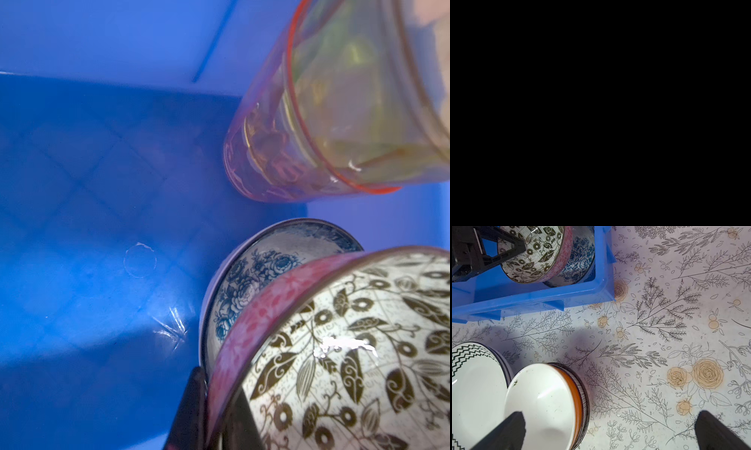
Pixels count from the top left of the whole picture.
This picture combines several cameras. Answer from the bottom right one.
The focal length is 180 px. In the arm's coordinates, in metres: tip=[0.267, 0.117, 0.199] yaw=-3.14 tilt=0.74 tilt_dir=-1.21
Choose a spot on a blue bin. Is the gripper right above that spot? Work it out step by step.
Blue bin: pixel (513, 301)
Where the gripper would land: (646, 383)
Gap right in the image ≈ -0.168 m
Gap up in the image ≈ 0.108 m
Image right, in the arm's axes = (cos(yaw), sin(yaw)) = (cos(-3.14), sin(-3.14)) = (-1.000, -0.002)
Image up, in the arm's axes = (-sin(yaw), cos(yaw)) = (0.002, -1.000)
Move = gap right × image right + gap up × image up = -0.168 × (-1.000, -0.002) + 0.108 × (0.002, -1.000) = (0.168, -0.108) m
New position = tip + move = (0.267, 0.117) + (0.168, -0.108) = (0.435, 0.009) m
Distance to move = √(0.168² + (-0.108)²) = 0.200 m
Lined up (within 0.02 m)? 0.200 ≥ 0.02, so no
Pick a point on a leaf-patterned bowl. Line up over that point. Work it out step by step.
Leaf-patterned bowl: pixel (533, 233)
Where the gripper would land: (646, 383)
Gap right in the image ≈ -0.152 m
Gap up in the image ≈ 0.212 m
Image right, in the arm's axes = (cos(yaw), sin(yaw)) = (cos(-3.14), sin(-3.14)) = (-1.000, -0.002)
Image up, in the arm's axes = (-sin(yaw), cos(yaw)) = (0.002, -1.000)
Move = gap right × image right + gap up × image up = -0.152 × (-1.000, -0.002) + 0.212 × (0.002, -1.000) = (0.152, -0.212) m
New position = tip + move = (0.267, 0.117) + (0.152, -0.212) = (0.419, -0.095) m
Distance to move = √(0.152² + (-0.212)²) = 0.261 m
Already lined up (within 0.02 m)? 0.261 ≥ 0.02, so no
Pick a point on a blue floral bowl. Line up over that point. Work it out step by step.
Blue floral bowl: pixel (583, 249)
Where the gripper would land: (646, 383)
Gap right in the image ≈ -0.098 m
Gap up in the image ≈ 0.215 m
Image right, in the arm's axes = (cos(yaw), sin(yaw)) = (cos(-3.14), sin(-3.14)) = (-1.000, -0.002)
Image up, in the arm's axes = (-sin(yaw), cos(yaw)) = (0.002, -1.000)
Move = gap right × image right + gap up × image up = -0.098 × (-1.000, -0.002) + 0.215 × (0.002, -1.000) = (0.098, -0.215) m
New position = tip + move = (0.267, 0.117) + (0.098, -0.215) = (0.365, -0.098) m
Distance to move = √(0.098² + (-0.215)²) = 0.236 m
Already lined up (within 0.02 m)? 0.236 ≥ 0.02, so no
